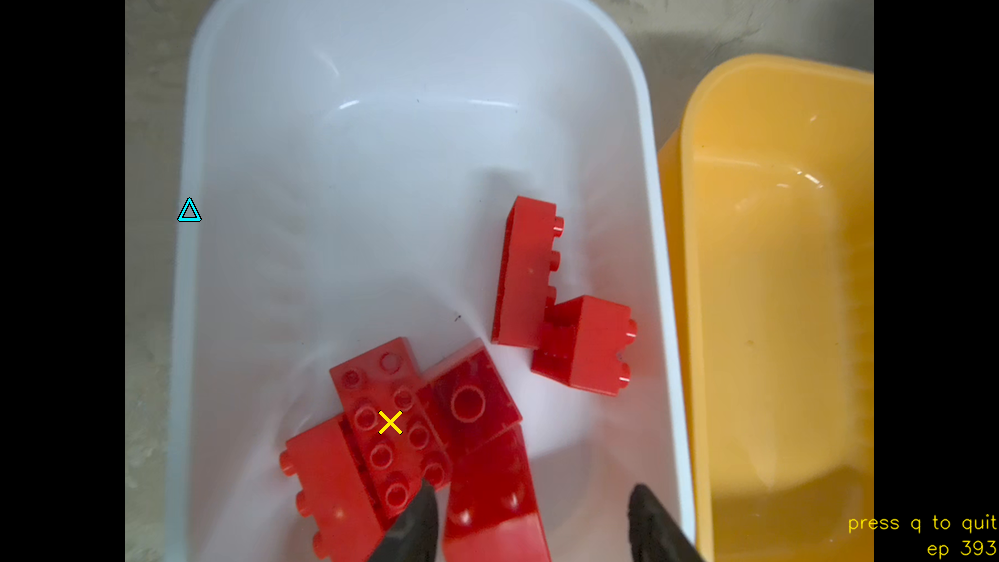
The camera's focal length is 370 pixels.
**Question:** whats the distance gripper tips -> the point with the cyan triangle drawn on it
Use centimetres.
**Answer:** roughly 13.0 cm

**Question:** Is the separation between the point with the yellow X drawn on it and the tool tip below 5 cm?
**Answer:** No

